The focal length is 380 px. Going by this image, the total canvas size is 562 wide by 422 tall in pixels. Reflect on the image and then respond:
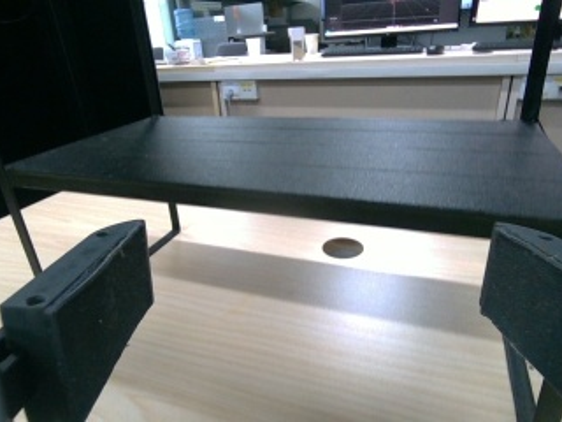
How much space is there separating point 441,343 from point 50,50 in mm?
1472

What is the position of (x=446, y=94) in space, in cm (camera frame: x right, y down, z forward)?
(56.3, -39.6, 129.2)

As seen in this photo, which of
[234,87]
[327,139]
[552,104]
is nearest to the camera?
[327,139]

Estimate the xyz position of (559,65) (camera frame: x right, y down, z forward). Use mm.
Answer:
(848, -442, 1158)

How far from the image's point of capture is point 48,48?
1.268 metres

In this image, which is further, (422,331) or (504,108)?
(504,108)

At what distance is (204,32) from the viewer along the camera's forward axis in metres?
5.026

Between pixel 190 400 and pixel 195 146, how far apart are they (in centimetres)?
18.9

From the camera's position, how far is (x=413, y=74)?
1278mm

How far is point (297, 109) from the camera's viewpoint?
1.512m

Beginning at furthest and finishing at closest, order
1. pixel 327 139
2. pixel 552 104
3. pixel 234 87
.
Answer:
pixel 234 87 > pixel 552 104 > pixel 327 139

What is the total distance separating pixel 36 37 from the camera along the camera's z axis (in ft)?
4.033

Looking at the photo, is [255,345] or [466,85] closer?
[255,345]

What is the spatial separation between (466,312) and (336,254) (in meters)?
0.152

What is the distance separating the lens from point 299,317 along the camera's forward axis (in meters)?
0.357

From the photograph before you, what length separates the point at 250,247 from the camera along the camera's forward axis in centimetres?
47.8

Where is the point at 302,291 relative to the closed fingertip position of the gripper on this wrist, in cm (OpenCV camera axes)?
(1.4, 7.6, 28.1)

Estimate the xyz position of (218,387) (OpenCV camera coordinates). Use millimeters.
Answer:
(-48, 136, 293)

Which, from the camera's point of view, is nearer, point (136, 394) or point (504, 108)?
point (136, 394)

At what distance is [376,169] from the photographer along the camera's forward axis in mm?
212

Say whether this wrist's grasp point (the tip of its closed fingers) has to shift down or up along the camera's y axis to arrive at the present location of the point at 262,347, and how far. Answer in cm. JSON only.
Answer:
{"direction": "down", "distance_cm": 11.0}

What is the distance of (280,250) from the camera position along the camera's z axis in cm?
46.7

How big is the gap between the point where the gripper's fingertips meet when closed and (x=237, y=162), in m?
0.137

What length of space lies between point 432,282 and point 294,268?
0.481 ft

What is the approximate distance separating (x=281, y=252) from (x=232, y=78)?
4.086 feet

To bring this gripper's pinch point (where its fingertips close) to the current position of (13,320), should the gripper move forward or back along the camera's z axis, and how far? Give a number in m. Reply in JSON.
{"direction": "back", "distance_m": 0.053}

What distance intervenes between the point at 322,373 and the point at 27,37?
4.643 ft
